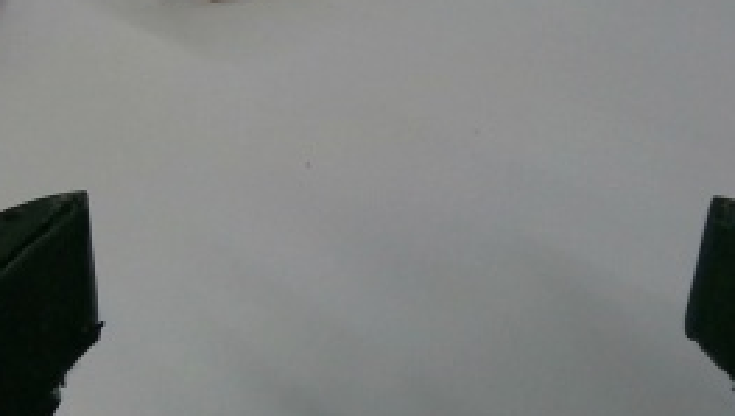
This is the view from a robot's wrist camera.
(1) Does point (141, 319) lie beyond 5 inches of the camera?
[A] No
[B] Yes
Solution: [B] Yes
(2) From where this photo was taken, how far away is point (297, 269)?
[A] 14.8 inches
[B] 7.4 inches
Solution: [B] 7.4 inches
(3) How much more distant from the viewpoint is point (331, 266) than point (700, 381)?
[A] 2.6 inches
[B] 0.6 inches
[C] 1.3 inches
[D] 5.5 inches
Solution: [C] 1.3 inches
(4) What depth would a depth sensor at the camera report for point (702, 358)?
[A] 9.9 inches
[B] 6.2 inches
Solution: [B] 6.2 inches
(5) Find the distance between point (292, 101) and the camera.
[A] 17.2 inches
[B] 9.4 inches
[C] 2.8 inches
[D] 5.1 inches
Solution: [B] 9.4 inches
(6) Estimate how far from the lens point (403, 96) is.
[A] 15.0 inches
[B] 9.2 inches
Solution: [B] 9.2 inches
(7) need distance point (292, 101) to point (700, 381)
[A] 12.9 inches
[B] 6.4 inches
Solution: [B] 6.4 inches
